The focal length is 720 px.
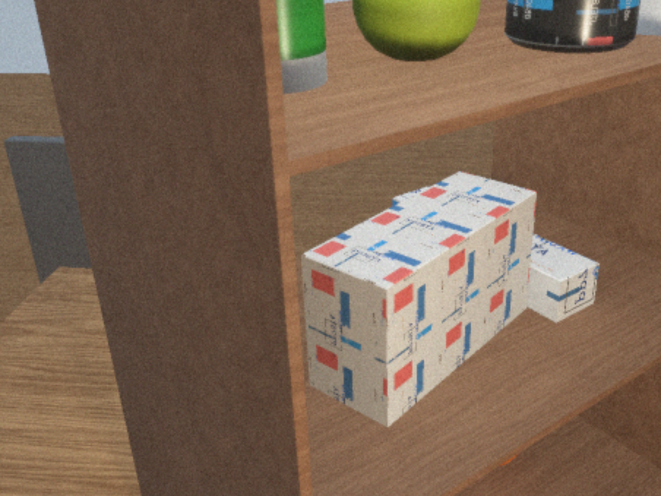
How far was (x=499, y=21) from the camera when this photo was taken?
0.474m

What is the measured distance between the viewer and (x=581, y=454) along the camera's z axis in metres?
0.690

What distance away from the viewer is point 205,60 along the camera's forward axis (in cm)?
26.8

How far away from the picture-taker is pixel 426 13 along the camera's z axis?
0.340 meters

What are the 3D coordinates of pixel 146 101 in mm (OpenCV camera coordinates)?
(-83, -67, 333)

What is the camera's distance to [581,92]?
330mm

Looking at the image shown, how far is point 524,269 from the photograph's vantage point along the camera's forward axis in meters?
0.519

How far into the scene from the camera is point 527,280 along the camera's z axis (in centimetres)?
52.8

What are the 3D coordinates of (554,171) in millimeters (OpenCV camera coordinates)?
(212, -72, 670)

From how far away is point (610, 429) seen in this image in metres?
0.707

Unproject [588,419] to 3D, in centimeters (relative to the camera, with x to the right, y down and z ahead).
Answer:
(26.5, 17.6, 72.8)

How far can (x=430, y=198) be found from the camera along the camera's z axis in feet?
1.620

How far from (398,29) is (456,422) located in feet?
0.764
